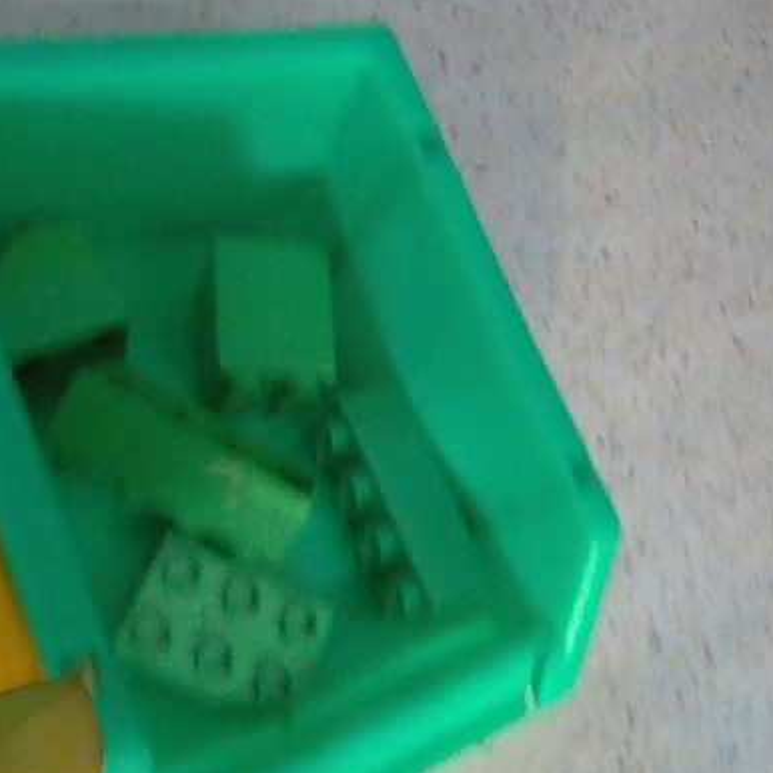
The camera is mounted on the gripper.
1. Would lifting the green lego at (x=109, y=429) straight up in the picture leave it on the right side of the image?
no
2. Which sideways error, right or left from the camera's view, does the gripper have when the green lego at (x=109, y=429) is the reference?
right
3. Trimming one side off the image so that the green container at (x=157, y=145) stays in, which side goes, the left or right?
right
